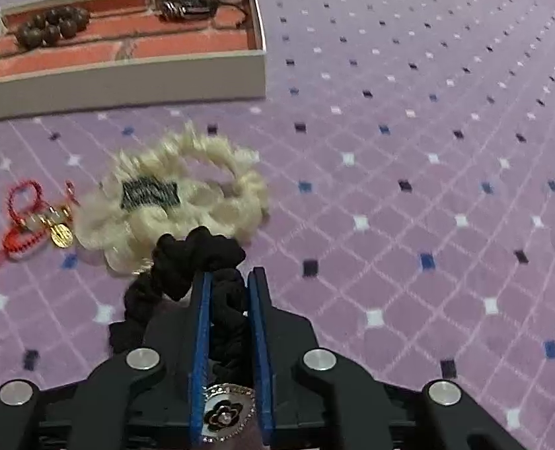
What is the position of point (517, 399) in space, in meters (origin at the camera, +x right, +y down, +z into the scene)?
(0.094, 0.069, 0.127)

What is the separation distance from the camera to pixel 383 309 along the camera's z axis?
0.16 m

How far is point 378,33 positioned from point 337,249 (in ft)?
0.90

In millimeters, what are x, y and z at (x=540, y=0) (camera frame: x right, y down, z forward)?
(473, -360, 517)

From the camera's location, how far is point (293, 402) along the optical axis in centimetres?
7.1

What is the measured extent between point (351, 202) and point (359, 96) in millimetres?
109

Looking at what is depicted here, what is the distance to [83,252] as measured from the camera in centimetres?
17.1

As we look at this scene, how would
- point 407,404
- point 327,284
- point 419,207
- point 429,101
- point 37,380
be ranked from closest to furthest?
point 407,404
point 37,380
point 327,284
point 419,207
point 429,101

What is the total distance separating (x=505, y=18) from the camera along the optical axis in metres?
0.42

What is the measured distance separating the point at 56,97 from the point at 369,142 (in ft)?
0.70

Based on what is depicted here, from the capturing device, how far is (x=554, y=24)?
43.1 centimetres

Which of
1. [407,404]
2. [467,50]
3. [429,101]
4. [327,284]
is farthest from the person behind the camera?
[467,50]

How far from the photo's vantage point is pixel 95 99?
0.25 metres

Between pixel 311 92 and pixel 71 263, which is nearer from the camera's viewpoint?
pixel 71 263

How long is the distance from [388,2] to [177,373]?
48.1 cm

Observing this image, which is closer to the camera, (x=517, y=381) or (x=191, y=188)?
(x=517, y=381)

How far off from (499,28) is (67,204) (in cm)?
48.1

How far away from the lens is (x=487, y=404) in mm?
128

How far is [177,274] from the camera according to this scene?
0.12 m

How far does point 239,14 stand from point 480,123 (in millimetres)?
269

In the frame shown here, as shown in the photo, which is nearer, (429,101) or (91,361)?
(91,361)

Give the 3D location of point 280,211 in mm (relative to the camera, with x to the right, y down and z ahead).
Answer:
(1, -6, 194)

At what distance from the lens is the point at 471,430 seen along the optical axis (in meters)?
0.06
